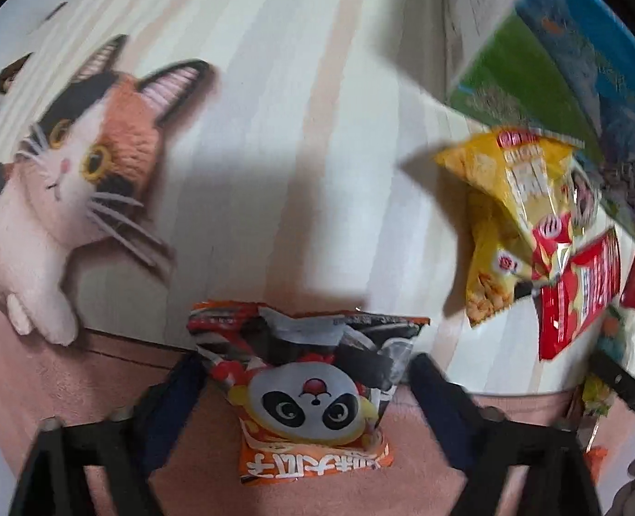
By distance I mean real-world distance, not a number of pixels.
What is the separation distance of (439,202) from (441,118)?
1.73 inches

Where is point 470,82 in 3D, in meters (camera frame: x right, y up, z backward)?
(0.072, 0.083, -0.100)

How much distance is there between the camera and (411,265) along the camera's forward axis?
10.7 cm

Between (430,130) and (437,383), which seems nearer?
(437,383)

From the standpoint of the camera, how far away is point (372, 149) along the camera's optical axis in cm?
10.8

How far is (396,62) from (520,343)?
0.496 ft

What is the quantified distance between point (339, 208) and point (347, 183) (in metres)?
0.011

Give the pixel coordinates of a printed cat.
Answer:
(68,180)

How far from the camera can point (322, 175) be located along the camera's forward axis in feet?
0.348

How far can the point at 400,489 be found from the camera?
10.4 cm

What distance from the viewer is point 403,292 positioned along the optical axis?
10.7 centimetres

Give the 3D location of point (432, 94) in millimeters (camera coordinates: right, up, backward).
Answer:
(58, 82, -115)

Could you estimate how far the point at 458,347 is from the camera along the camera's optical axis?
0.109m

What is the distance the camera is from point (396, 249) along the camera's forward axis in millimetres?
107

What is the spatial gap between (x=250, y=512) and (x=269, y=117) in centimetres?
18.5

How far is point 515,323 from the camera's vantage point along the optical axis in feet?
0.363
